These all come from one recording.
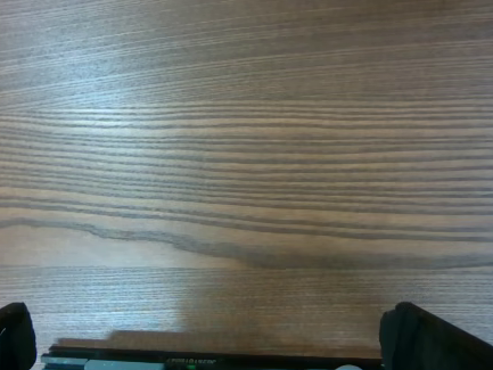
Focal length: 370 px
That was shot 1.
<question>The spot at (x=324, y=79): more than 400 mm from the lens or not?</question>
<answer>no</answer>
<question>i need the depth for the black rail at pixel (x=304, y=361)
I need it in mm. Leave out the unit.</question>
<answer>331</answer>
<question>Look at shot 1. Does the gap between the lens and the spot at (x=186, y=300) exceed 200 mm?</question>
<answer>yes</answer>
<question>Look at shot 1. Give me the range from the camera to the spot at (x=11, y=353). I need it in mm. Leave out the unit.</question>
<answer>80</answer>
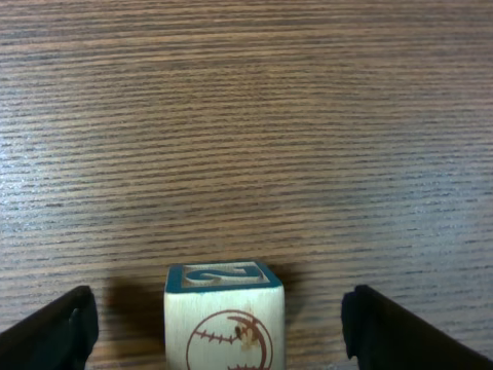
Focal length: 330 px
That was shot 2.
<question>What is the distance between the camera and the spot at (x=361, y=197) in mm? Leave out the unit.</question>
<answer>116</answer>
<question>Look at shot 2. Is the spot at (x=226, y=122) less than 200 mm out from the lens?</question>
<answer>yes</answer>
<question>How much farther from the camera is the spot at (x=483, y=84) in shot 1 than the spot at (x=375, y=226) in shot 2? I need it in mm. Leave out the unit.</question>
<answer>196</answer>
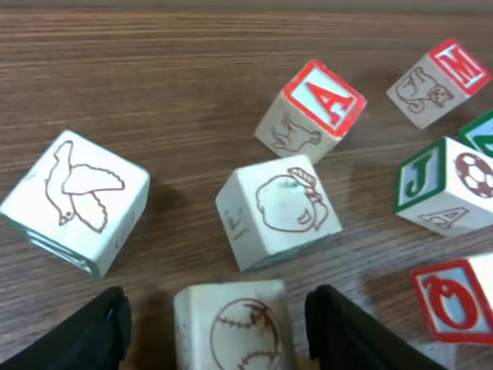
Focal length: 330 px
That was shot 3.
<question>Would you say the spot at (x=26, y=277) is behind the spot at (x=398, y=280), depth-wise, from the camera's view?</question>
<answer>no</answer>
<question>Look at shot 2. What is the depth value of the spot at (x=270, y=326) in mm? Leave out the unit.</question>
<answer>80</answer>
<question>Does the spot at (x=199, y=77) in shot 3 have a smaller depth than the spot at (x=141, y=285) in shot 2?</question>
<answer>no</answer>
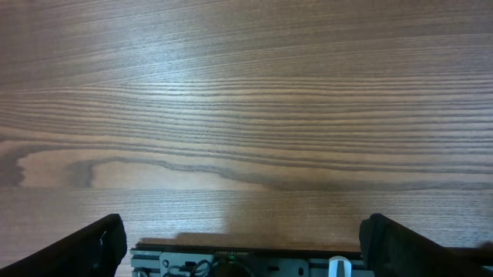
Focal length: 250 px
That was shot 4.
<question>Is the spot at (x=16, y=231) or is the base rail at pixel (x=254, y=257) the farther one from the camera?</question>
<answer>spot at (x=16, y=231)</answer>
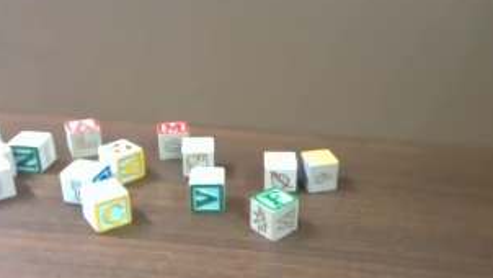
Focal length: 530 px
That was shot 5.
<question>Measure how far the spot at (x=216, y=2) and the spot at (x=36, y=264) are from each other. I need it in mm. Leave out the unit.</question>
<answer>324</answer>
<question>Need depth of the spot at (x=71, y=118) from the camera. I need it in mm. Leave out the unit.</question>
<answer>677</answer>
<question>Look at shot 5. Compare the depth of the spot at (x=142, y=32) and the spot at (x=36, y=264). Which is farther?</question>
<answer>spot at (x=142, y=32)</answer>
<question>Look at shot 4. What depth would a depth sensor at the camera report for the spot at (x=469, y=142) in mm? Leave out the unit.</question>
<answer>298</answer>
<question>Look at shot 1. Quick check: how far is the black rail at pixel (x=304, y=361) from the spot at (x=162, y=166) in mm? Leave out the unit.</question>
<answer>216</answer>
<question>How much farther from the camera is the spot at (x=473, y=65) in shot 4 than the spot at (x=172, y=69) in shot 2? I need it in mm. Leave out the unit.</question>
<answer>183</answer>
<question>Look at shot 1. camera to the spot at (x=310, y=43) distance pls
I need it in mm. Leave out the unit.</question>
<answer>317</answer>
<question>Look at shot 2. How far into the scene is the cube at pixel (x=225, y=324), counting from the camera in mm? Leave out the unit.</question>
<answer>79</answer>
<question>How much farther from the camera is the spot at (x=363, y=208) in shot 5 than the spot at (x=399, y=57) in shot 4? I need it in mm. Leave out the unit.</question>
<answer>182</answer>
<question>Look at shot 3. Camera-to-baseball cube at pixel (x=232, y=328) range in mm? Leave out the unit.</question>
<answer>90</answer>
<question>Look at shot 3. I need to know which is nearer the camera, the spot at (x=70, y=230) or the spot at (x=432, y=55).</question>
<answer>spot at (x=70, y=230)</answer>
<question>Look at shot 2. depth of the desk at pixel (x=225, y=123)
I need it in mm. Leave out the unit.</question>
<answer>109</answer>
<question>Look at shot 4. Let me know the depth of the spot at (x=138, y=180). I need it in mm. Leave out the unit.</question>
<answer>365</answer>
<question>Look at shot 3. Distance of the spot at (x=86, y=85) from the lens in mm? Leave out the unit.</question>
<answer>138</answer>
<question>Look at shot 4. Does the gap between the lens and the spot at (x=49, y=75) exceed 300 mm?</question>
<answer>yes</answer>
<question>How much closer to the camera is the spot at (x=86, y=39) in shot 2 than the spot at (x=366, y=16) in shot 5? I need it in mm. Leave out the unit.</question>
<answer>470</answer>
